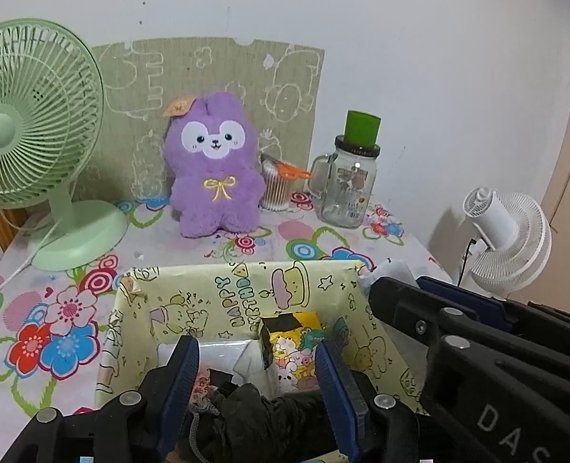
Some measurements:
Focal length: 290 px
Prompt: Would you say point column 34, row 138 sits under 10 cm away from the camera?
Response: no

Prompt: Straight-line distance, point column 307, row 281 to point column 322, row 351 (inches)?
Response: about 5.3 in

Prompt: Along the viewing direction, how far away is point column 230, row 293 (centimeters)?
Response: about 22.0 cm

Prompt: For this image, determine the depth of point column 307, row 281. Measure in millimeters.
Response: about 234 mm

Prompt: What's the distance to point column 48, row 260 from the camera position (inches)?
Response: about 11.8 in

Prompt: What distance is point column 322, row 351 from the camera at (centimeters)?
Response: about 10.0 cm

